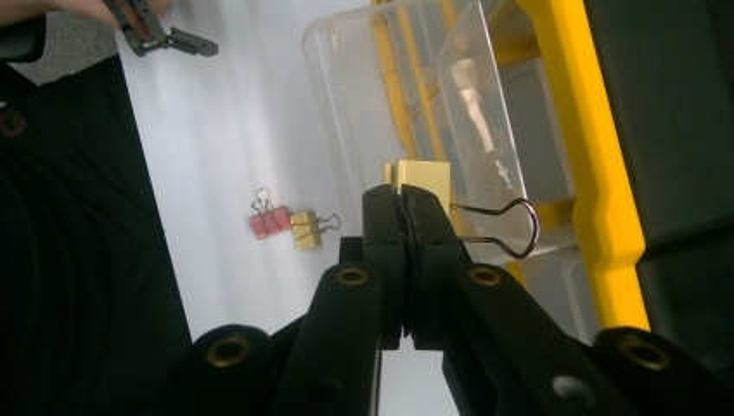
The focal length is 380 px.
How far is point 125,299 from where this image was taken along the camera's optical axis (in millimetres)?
493

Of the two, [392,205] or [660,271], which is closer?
[392,205]

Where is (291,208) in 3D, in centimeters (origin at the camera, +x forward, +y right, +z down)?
(44.2, -8.6, 0.0)

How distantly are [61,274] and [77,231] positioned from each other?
0.188 ft

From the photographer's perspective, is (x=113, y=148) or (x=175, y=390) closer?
(x=175, y=390)

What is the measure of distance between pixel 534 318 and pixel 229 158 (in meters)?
0.425

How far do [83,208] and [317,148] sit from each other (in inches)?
12.49

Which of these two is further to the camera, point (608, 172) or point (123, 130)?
point (123, 130)

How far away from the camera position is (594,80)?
14.2 centimetres

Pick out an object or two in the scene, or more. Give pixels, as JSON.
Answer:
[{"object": "yellow binder clip", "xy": [423, 181]}]

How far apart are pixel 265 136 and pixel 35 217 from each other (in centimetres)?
27.9

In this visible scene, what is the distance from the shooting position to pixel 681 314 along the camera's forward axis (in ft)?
0.487

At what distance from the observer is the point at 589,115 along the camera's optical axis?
14.2 centimetres

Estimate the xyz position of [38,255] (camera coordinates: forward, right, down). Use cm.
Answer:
(41.2, -36.1, 5.1)

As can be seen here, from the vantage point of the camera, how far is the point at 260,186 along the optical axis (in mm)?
440

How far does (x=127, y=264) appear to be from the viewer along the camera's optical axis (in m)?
0.495

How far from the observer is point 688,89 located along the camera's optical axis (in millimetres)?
144

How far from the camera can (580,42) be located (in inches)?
5.58
